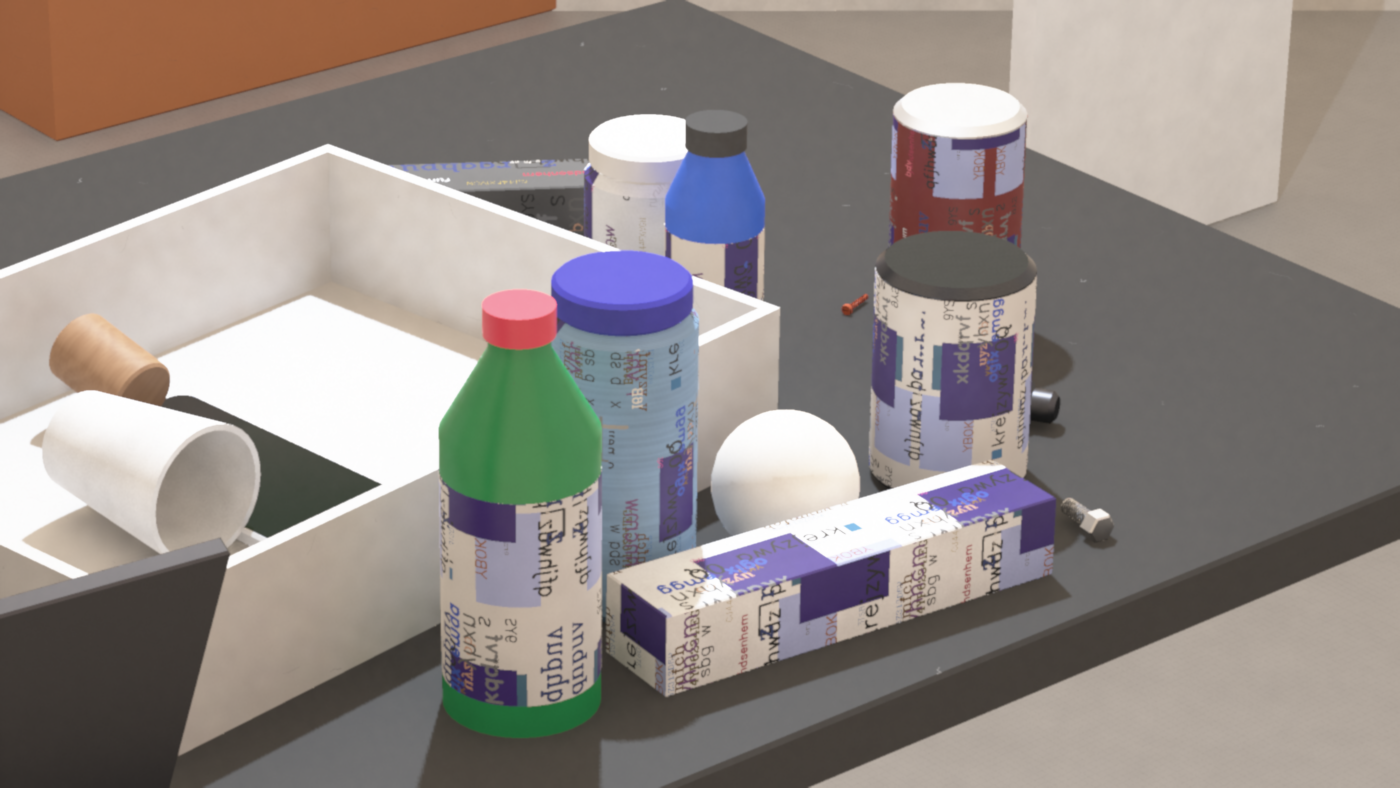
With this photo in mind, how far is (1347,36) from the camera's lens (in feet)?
17.070

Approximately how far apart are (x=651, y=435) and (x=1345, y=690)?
203.1cm

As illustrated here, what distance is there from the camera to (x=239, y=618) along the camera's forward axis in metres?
1.706

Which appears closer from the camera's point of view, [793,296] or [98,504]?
[98,504]

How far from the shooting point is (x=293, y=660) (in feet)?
5.709

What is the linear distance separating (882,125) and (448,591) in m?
0.709

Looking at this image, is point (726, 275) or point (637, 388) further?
point (726, 275)

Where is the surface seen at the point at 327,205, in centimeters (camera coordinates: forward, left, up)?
(211.2, 19.0, 9.6)

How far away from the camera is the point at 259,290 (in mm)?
2092

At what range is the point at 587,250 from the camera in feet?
6.552

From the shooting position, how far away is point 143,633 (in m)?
1.471

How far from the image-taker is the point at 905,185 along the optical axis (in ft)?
6.691

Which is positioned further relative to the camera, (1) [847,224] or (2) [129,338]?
(1) [847,224]

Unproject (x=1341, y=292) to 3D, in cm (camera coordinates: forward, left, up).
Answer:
(214.3, -33.2, 5.2)

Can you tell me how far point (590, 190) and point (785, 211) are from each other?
20.3 centimetres

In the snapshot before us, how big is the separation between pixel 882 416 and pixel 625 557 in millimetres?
181

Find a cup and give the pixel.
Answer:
(153, 469)

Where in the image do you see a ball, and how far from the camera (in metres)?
(781,471), 1.827 metres

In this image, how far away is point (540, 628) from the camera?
1.698 meters
